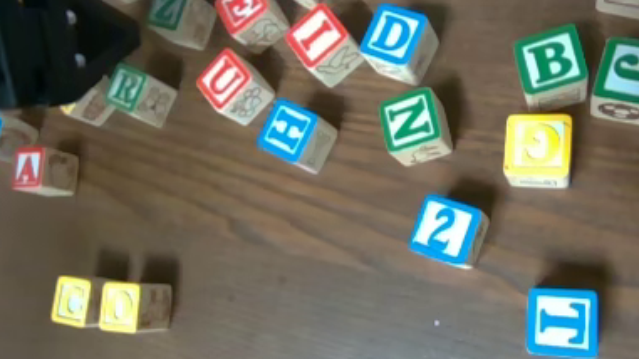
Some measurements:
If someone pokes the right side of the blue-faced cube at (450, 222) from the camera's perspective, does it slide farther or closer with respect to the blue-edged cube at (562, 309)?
Farther.
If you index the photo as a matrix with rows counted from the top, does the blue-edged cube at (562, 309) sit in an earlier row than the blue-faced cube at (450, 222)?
No.
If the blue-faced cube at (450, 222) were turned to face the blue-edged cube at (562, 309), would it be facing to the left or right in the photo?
Right.
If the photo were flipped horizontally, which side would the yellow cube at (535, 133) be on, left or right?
Left.
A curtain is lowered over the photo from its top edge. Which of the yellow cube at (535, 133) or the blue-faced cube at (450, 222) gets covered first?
The yellow cube.
